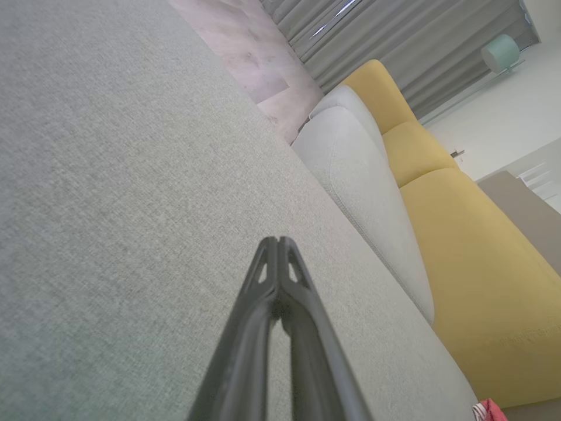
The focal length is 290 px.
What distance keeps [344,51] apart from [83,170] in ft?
11.88

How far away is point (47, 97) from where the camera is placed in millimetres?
151

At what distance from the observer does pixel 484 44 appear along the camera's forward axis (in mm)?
2927

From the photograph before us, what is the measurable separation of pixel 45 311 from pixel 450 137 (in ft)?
9.44

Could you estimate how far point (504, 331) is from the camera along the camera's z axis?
70.1 centimetres

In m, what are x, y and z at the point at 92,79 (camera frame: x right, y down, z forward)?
(-0.122, -0.085, 0.182)

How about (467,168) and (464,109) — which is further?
(464,109)

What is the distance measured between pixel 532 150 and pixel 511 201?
43.1 cm

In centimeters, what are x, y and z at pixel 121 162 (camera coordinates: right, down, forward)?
(-9.3, -2.8, 16.6)

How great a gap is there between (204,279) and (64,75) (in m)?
0.15

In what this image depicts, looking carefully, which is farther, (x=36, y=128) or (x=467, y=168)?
(x=467, y=168)

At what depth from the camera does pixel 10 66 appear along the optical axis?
14.4 cm

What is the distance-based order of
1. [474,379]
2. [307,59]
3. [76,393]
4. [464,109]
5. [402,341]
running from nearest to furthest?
1. [76,393]
2. [402,341]
3. [474,379]
4. [464,109]
5. [307,59]

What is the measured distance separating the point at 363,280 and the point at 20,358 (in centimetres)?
32.1

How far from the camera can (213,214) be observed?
20.2 centimetres

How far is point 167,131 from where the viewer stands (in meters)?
0.21

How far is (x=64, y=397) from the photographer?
0.10 m

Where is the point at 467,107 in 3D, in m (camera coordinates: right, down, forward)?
(1.768, -0.970, 2.709)

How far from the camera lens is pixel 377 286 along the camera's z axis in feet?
1.24

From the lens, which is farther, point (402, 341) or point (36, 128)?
point (402, 341)

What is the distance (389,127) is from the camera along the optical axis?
8.601 feet

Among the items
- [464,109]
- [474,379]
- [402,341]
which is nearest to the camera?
[402,341]

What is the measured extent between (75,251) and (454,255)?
1125 mm
